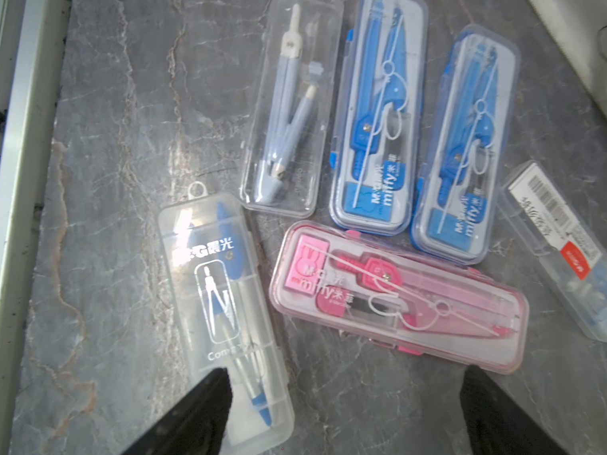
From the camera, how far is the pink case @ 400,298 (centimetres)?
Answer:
Approx. 15.9 centimetres
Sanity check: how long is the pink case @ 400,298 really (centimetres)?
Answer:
Approx. 15.9 centimetres
